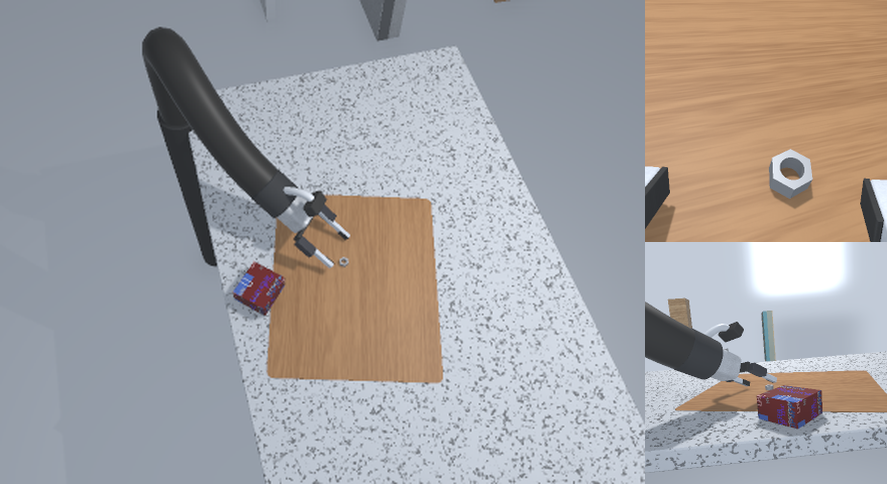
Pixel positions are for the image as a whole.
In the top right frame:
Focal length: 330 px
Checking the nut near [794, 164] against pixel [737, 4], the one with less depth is the nut near [794, 164].
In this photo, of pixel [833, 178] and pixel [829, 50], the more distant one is pixel [829, 50].
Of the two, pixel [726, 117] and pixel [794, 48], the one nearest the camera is pixel [726, 117].
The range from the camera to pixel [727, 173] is 13.7 centimetres.
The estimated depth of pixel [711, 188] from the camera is 13.2 centimetres.
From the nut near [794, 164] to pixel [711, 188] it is 3.5 centimetres.
